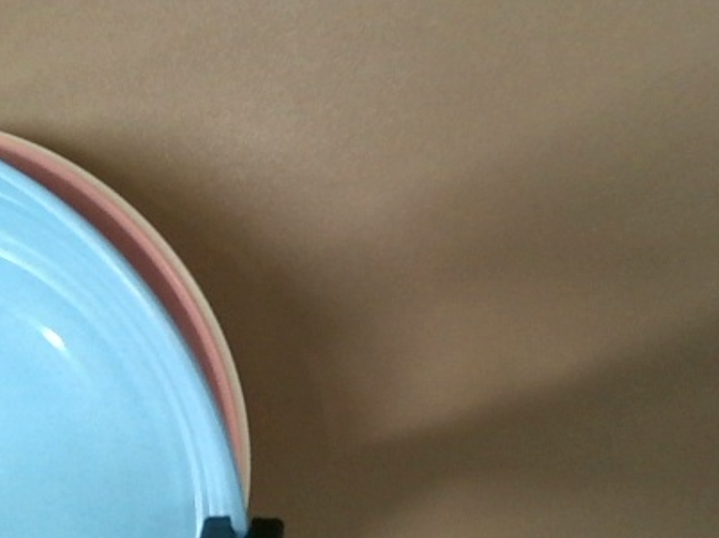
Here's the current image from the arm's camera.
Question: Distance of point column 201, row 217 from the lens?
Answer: approx. 22.0 centimeters

